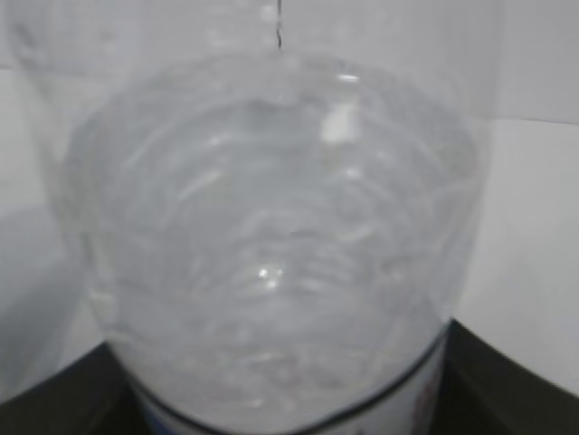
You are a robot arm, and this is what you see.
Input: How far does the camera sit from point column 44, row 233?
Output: I'd estimate 0.353 metres.
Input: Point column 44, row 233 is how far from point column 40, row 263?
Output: About 0.033 metres, straight-line.
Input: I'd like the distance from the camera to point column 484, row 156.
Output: Maybe 0.426 metres.
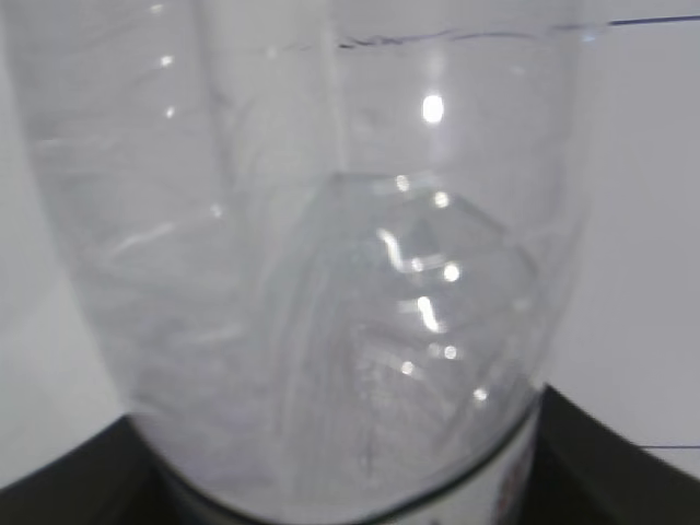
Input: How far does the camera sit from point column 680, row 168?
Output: I'd estimate 0.327 metres.
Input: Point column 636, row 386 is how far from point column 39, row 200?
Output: About 0.393 metres, straight-line.
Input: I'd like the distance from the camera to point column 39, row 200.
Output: Maybe 0.350 metres.
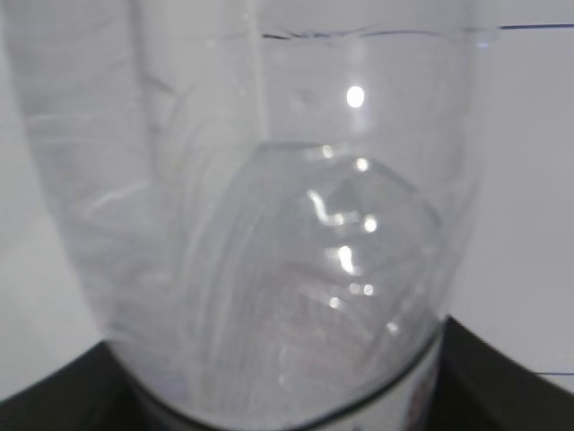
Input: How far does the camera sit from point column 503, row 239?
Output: I'd estimate 0.334 metres.
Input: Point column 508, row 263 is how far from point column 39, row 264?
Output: About 0.371 metres, straight-line.
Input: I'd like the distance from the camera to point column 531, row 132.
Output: Maybe 0.332 metres.
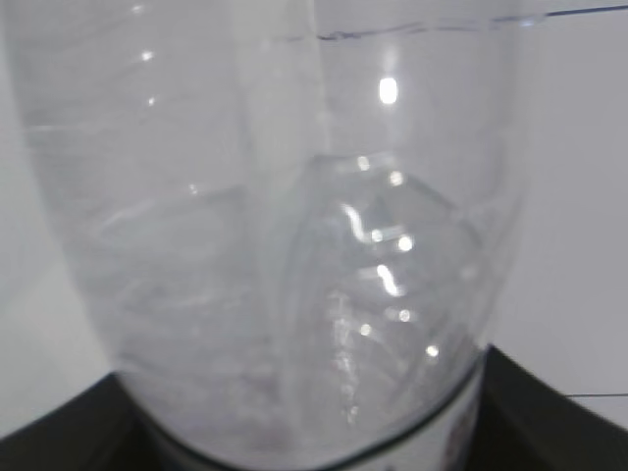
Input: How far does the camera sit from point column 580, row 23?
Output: I'd estimate 0.329 metres.
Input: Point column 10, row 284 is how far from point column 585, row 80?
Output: About 0.401 metres, straight-line.
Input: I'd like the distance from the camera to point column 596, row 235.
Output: Maybe 0.327 metres.
